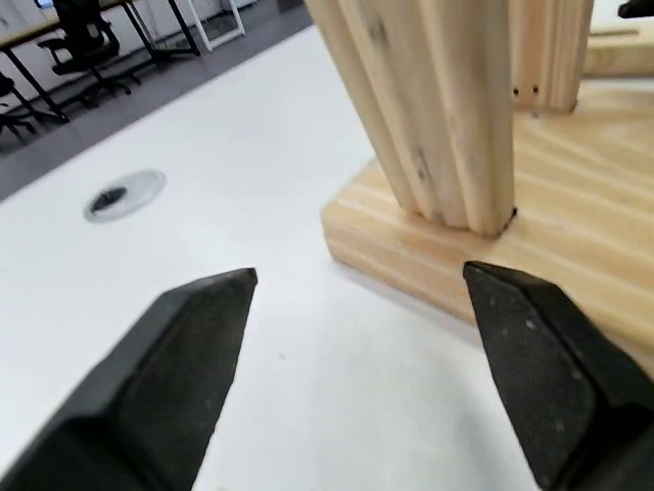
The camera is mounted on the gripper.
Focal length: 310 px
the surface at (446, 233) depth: 12.6 centimetres
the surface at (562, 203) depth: 12.4 centimetres
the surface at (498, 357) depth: 7.7 centimetres
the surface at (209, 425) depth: 7.1 centimetres
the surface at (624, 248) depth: 10.5 centimetres
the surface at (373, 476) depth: 9.8 centimetres
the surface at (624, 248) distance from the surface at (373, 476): 11.3 centimetres
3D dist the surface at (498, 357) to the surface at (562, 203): 8.3 centimetres
